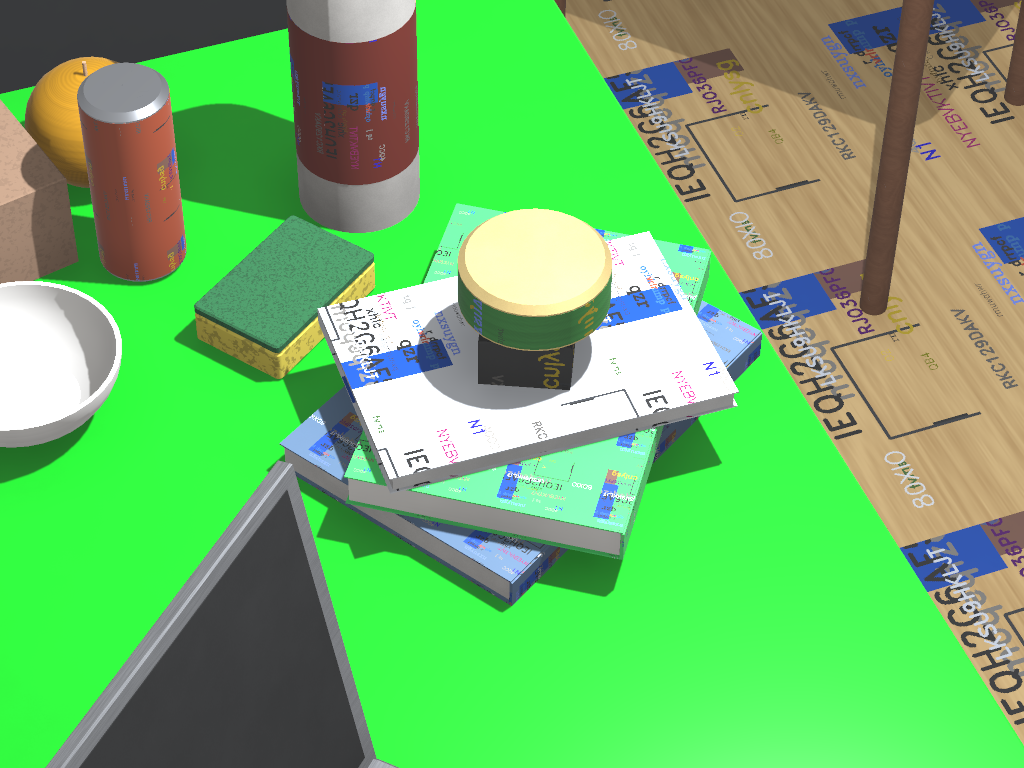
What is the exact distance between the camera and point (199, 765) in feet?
3.932

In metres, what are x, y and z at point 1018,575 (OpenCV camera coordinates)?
(0.468, 0.177, 2.453)

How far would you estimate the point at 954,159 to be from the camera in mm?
2856

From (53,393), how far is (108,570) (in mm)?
138

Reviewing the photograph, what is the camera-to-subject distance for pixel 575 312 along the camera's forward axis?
1.432m

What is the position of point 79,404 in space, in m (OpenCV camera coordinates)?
(-0.250, 0.012, 1.534)

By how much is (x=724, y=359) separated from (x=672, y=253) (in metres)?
0.075

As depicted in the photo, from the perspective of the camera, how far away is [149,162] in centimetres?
154.3

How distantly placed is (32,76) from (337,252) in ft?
2.097

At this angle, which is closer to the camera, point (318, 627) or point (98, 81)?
point (318, 627)

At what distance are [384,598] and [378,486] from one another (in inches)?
2.40

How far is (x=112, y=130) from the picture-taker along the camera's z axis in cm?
152.1

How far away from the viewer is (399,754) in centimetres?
137.1

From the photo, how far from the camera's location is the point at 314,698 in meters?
1.283

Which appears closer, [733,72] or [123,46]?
[123,46]

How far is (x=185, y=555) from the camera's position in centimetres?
146.3

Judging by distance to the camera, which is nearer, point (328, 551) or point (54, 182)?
point (328, 551)
